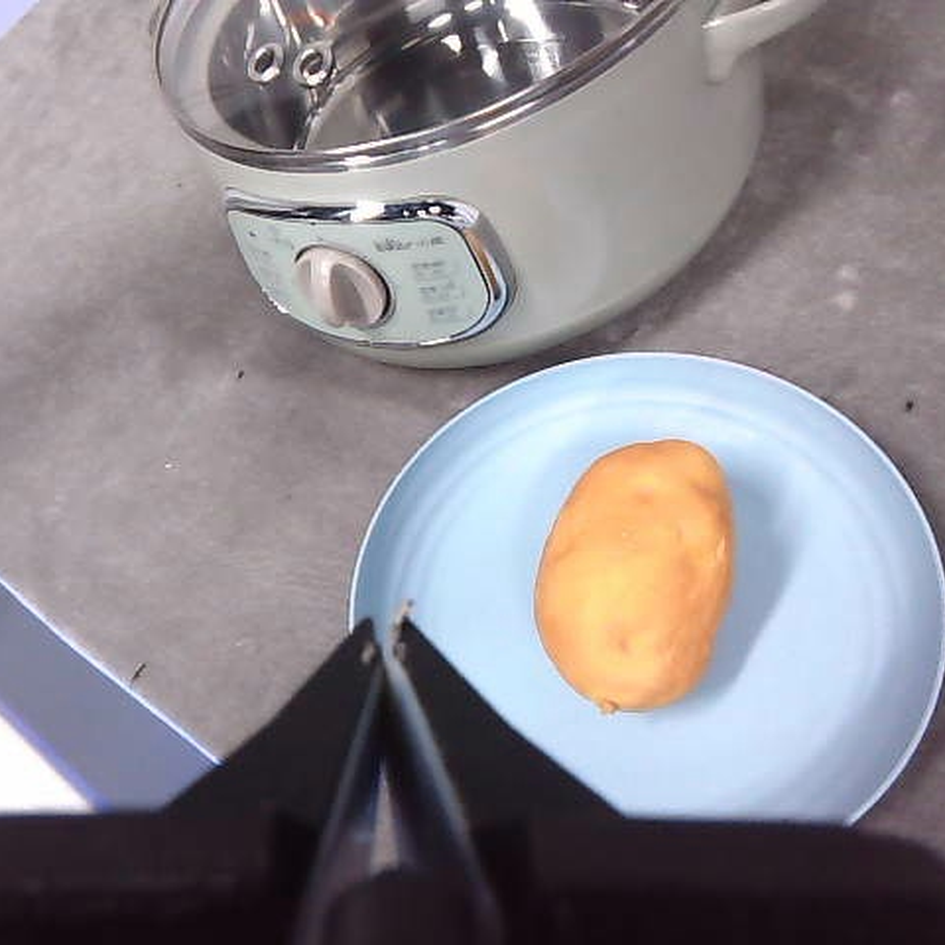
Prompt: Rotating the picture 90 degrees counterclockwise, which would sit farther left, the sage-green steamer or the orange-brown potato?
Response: the sage-green steamer

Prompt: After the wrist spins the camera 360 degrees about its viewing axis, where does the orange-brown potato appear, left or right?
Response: right

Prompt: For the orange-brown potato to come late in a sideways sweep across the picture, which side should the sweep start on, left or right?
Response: left

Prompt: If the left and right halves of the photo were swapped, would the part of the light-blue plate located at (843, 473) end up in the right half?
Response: no

